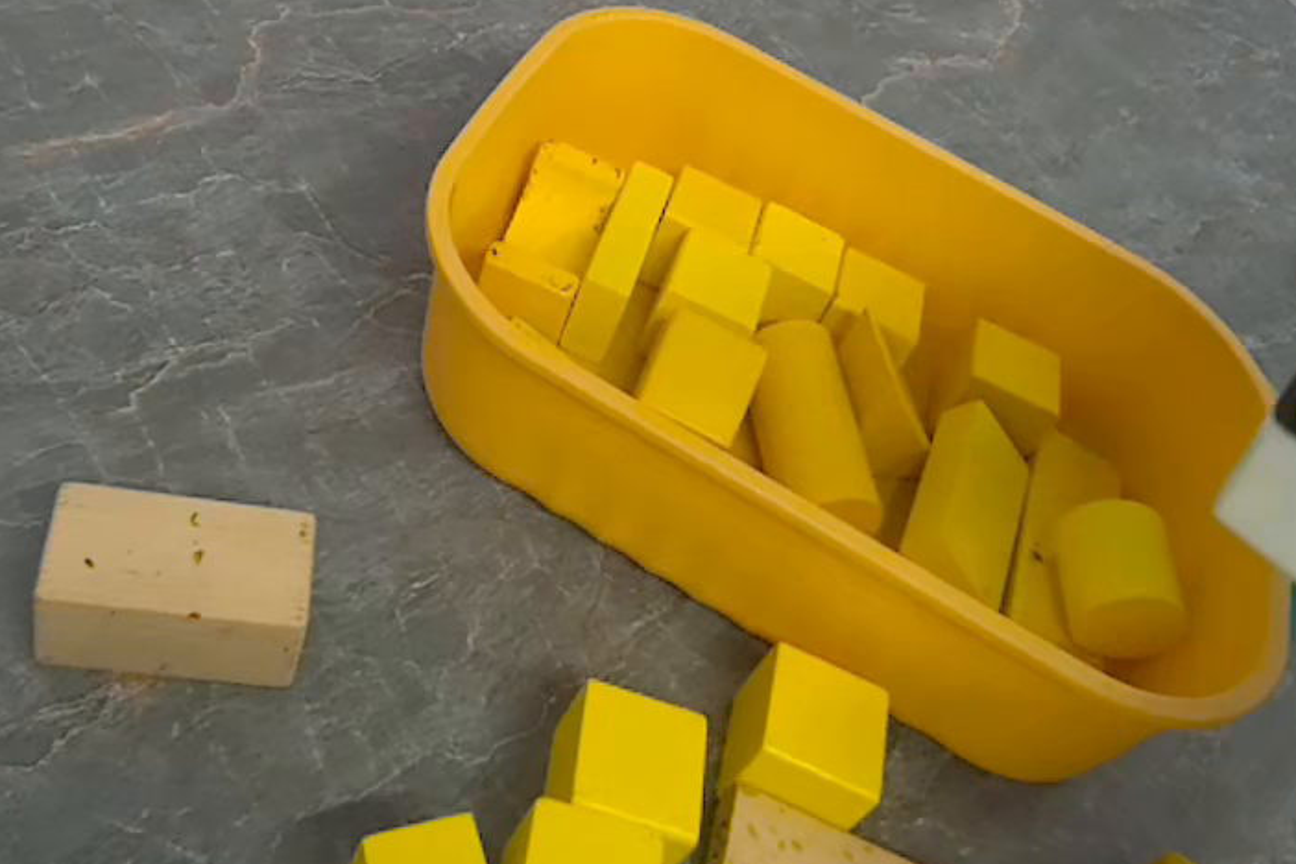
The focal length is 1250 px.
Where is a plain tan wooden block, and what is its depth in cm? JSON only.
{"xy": [170, 588], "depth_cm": 27.9}
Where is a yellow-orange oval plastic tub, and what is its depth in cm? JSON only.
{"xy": [650, 87], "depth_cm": 42.0}
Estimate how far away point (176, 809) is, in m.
0.279
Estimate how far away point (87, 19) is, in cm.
43.6
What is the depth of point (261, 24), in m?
0.459
